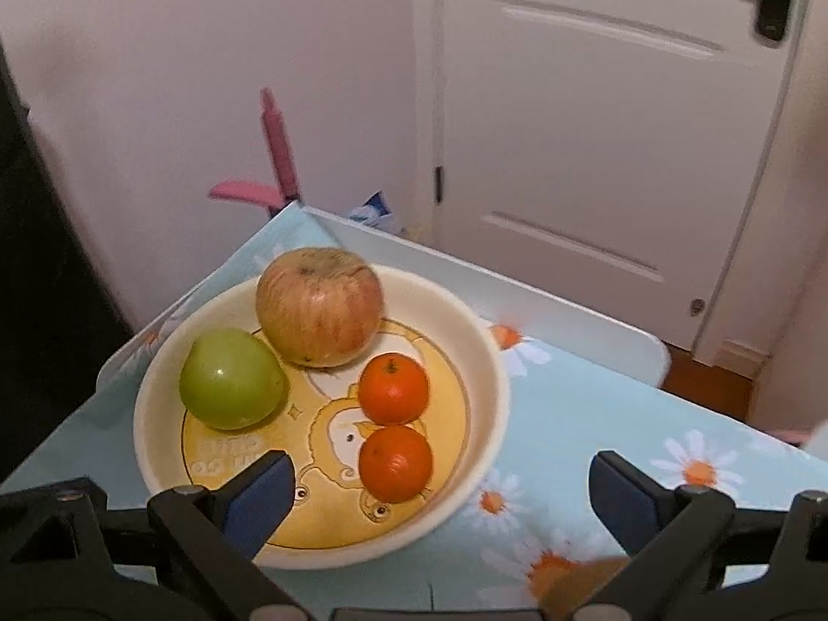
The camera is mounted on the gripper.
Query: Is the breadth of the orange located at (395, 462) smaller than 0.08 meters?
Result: Yes
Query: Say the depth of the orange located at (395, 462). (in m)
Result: Depth: 0.248 meters.
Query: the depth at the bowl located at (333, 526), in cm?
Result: I'd say 25.5 centimeters.
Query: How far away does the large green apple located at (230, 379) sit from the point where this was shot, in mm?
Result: The depth is 266 millimeters.
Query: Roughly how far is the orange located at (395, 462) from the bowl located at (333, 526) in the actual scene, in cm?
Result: I'd say 4.7 centimeters.
